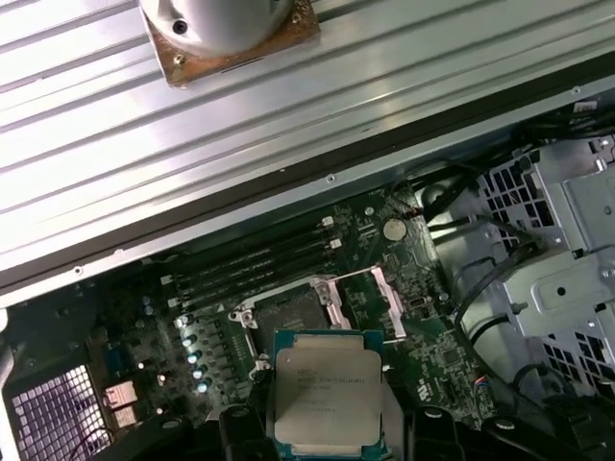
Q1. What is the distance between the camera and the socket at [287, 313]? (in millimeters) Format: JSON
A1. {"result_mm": 336}

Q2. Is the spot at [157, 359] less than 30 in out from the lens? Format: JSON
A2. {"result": true}

